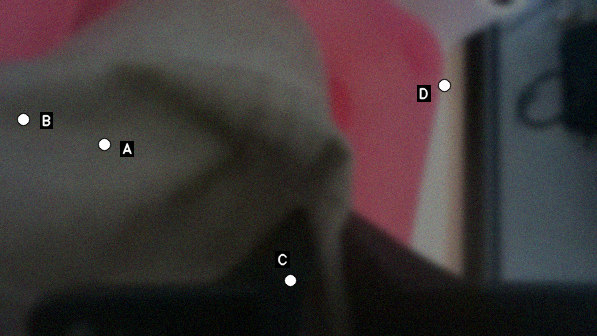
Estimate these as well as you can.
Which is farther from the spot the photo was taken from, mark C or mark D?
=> Mark D.
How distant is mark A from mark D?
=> Approx. 25.4 cm.
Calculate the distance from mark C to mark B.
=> Approx. 7.5 cm.
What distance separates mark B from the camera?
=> Approx. 7.3 cm.
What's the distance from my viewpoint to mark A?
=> Approx. 8.1 cm.
